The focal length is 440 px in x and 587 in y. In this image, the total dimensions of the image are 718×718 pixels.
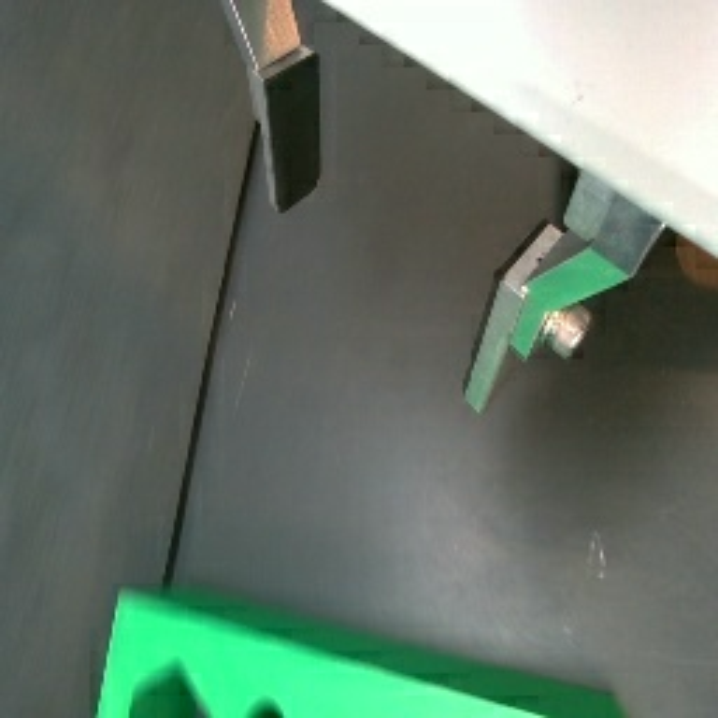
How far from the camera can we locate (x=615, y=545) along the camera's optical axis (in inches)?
7.65

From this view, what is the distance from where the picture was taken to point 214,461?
27.8 centimetres

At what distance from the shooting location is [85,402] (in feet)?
0.827

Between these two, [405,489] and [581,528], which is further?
[405,489]

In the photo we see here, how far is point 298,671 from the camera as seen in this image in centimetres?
18.2

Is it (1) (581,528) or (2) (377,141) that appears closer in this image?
(1) (581,528)

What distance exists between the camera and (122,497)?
0.256m

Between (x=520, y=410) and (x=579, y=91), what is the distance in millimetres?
169

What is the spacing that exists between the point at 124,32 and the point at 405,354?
239 millimetres

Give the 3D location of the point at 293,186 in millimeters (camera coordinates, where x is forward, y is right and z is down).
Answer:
(163, -21, -49)

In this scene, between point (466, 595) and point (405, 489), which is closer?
point (466, 595)

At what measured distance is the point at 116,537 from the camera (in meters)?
0.253

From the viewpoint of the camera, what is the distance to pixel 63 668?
23.5 centimetres

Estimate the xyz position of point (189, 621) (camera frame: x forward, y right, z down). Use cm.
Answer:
(20.5, -7.6, 9.1)

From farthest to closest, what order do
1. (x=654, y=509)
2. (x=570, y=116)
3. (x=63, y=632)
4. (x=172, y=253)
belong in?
(x=172, y=253) → (x=63, y=632) → (x=654, y=509) → (x=570, y=116)

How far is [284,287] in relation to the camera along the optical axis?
0.945 ft

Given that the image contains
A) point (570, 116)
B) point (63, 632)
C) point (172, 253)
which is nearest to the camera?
point (570, 116)

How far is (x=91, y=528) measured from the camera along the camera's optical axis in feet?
0.811

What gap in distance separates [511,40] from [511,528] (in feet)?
0.584

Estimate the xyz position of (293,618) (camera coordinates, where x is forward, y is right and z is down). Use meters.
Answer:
(0.230, -0.030, 0.101)

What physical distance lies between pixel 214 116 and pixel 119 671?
0.855 ft

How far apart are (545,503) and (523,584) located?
0.100 feet
